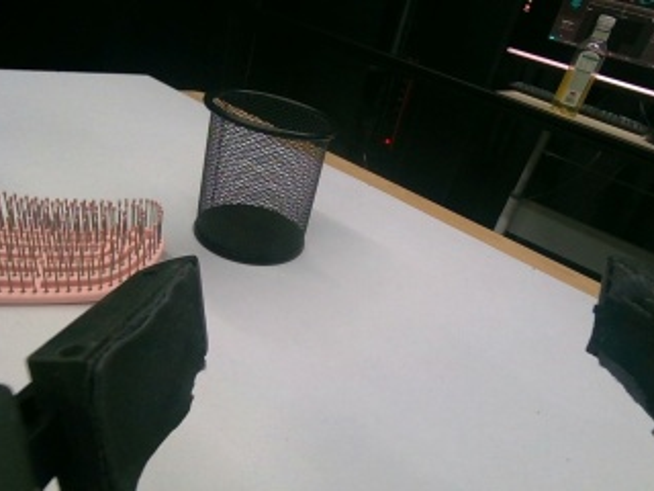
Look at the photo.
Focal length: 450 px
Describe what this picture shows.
A gripper's two dark fingers reach over a white table holding a pink hairbrush and an empty black mesh cup, with a glass bottle on a surface in the dark background.

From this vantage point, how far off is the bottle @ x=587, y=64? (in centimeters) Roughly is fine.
108

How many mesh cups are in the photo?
One

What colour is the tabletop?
White

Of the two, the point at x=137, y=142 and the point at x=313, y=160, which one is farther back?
point at x=137, y=142

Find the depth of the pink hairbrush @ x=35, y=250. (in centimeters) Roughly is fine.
26

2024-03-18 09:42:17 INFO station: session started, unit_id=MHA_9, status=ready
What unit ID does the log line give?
MHA_9

